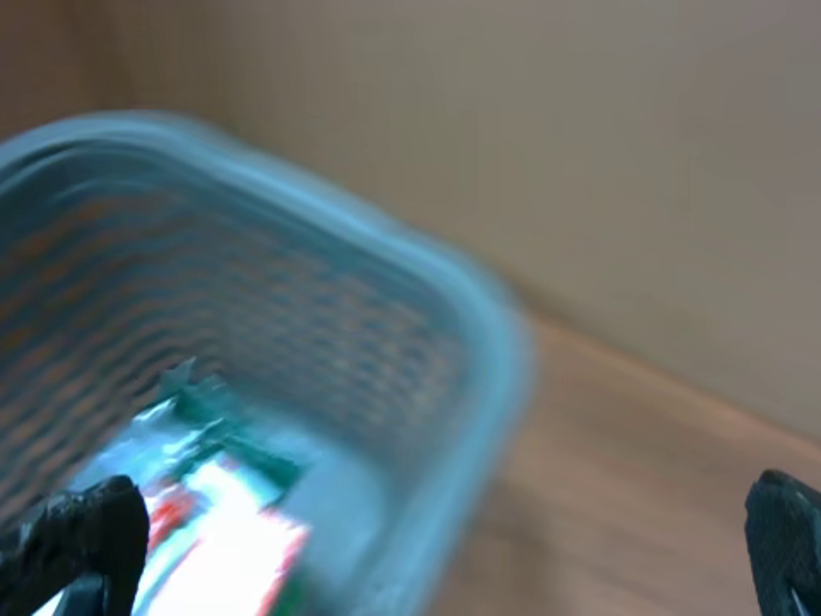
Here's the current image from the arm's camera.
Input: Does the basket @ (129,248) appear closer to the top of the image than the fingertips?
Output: Yes.
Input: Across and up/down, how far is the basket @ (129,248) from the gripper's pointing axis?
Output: 224mm left, 55mm down.
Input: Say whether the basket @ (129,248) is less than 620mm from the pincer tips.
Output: Yes.
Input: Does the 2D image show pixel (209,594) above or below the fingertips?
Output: Below.
